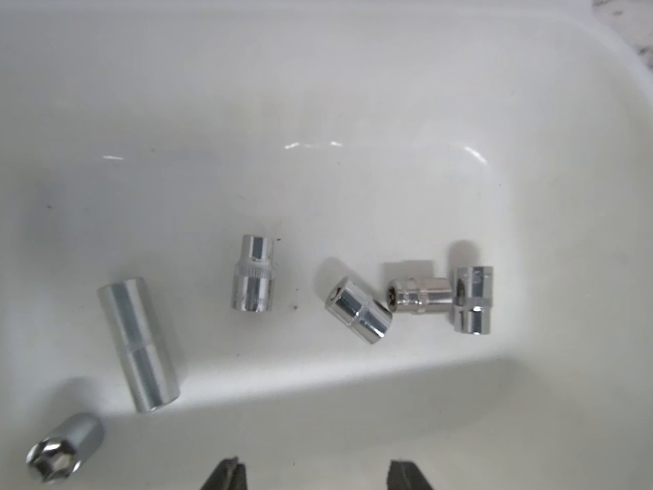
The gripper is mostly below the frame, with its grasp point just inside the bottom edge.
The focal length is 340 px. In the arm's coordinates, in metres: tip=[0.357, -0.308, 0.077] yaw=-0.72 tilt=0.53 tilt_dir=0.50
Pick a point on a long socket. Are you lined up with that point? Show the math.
Long socket: at (138, 347)
Spot straight below the gripper: (289, 406)
Error right in the image ≈ -0.061 m
Error up in the image ≈ 0.028 m
Image right, in the arm's axes = (cos(yaw), sin(yaw)) = (cos(-0.72), sin(-0.72)) = (0.752, -0.659)
Image up, in the arm's axes = (-sin(yaw), cos(yaw)) = (0.659, 0.752)
Move = error right * image right + error up * image up = -0.061 * (0.752, -0.659) + 0.028 * (0.659, 0.752) = (-0.027, 0.061) m
Target = tip + move = (0.357, -0.308) + (-0.027, 0.061) = (0.330, -0.247) m
Distance to move = sqrt((-0.027)^2 + 0.061^2) = 0.067 m
Lined up (within 0.02 m)? 0.067 >= 0.02, so no
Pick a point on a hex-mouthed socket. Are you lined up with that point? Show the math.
Hex-mouthed socket: at (63, 450)
Spot straight below the gripper: (289, 406)
Error right in the image ≈ -0.088 m
Error up in the image ≈ -0.008 m
Image right, in the arm's axes = (cos(yaw), sin(yaw)) = (cos(-0.72), sin(-0.72)) = (0.752, -0.659)
Image up, in the arm's axes = (-sin(yaw), cos(yaw)) = (0.659, 0.752)
Move = error right * image right + error up * image up = -0.088 * (0.752, -0.659) + (-0.008) * (0.659, 0.752) = (-0.071, 0.052) m
Target = tip + move = (0.357, -0.308) + (-0.071, 0.052) = (0.286, -0.256) m
Distance to move = sqrt((-0.071)^2 + 0.052^2) = 0.088 m
Lined up (within 0.02 m)? 0.088 >= 0.02, so no
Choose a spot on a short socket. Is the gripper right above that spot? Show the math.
Short socket: at (253, 280)
Spot straight below the gripper: (289, 406)
Error right in the image ≈ -0.016 m
Error up in the image ≈ 0.053 m
Image right, in the arm's axes = (cos(yaw), sin(yaw)) = (cos(-0.72), sin(-0.72)) = (0.752, -0.659)
Image up, in the arm's axes = (-sin(yaw), cos(yaw)) = (0.659, 0.752)
Move = error right * image right + error up * image up = -0.016 * (0.752, -0.659) + 0.053 * (0.659, 0.752) = (0.023, 0.050) m
Target = tip + move = (0.357, -0.308) + (0.023, 0.050) = (0.380, -0.258) m
Distance to move = sqrt(0.023^2 + 0.050^2) = 0.055 m
Lined up (within 0.02 m)? 0.055 >= 0.02, so no
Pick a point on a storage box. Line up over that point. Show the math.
Storage box: at (647, 130)
Spot straight below the gripper: (289, 406)
Error right in the image ≈ 0.106 m
Error up in the image ≈ 0.096 m
Image right, in the arm's axes = (cos(yaw), sin(yaw)) = (cos(-0.72), sin(-0.72)) = (0.752, -0.659)
Image up, in the arm's axes = (-sin(yaw), cos(yaw)) = (0.659, 0.752)
Move = error right * image right + error up * image up = 0.106 * (0.752, -0.659) + 0.096 * (0.659, 0.752) = (0.143, 0.002) m
Target = tip + move = (0.357, -0.308) + (0.143, 0.002) = (0.500, -0.306) m
Distance to move = sqrt(0.143^2 + 0.002^2) = 0.143 m
Lined up before moving (within 0.02 m)? 0.143 >= 0.02, so no
